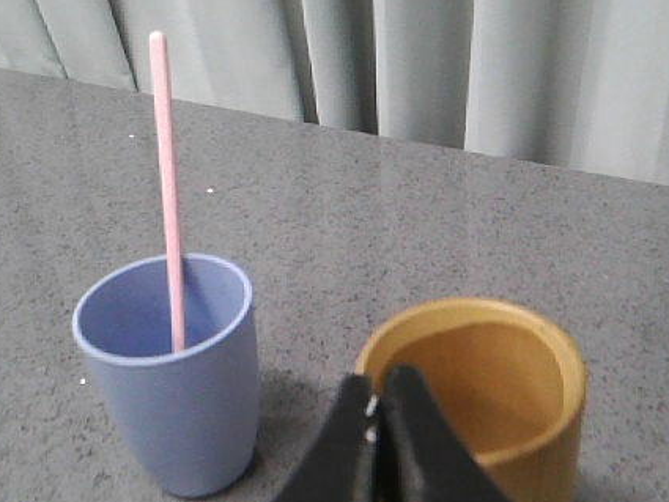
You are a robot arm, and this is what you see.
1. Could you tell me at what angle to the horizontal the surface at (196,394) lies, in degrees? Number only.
83
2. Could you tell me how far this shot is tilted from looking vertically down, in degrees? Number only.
55
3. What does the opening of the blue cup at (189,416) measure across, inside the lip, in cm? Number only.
7.3
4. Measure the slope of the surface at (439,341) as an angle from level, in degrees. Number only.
81
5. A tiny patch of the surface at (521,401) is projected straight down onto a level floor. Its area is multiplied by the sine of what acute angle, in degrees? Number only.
2
